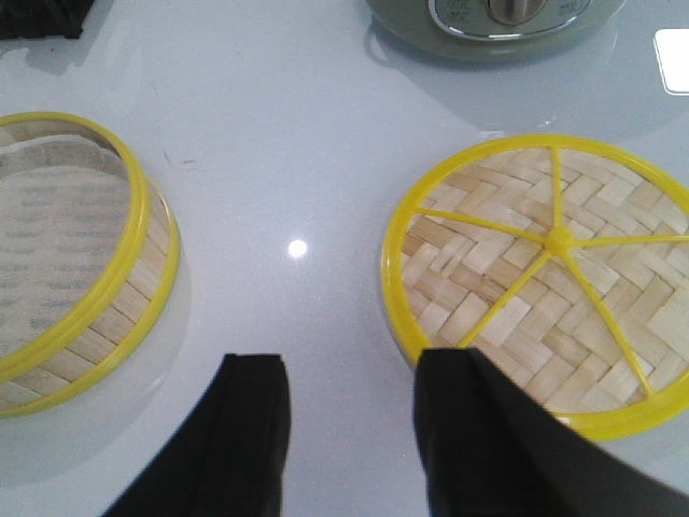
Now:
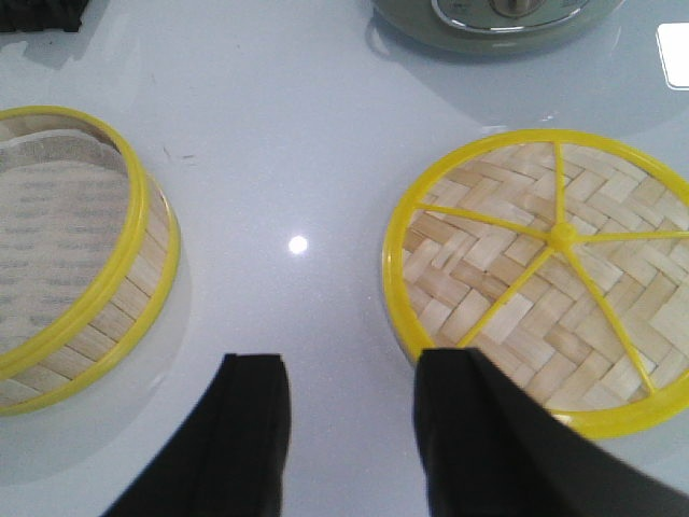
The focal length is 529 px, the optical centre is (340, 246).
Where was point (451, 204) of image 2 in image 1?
[450, 208]
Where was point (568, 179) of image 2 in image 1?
[566, 183]
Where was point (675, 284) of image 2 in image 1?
[672, 287]
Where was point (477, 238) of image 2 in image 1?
[475, 242]
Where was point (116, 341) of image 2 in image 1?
[116, 344]
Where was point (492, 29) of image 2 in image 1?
[490, 36]
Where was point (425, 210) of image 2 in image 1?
[424, 214]
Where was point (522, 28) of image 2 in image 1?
[519, 35]
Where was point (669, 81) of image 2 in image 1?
[667, 86]
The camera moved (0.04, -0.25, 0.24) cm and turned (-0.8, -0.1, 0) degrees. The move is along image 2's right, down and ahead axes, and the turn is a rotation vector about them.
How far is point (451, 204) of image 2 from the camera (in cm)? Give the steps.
Match in image 1: (450, 208)
Lens distortion: small
Without the rotation = (450, 208) rotated by (0.8, 0.1, 0) degrees = (451, 201)
Shift in y = 201 - 204 = -3 px, too small to triangulate
Estimated depth: about 36.9 cm
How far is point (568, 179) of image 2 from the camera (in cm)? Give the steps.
Match in image 1: (566, 183)
Lens distortion: small
Without the rotation = (566, 183) rotated by (0.8, 0.1, 0) degrees = (567, 175)
Shift in y = 175 - 179 = -4 px, too small to triangulate
Estimated depth: about 36.1 cm
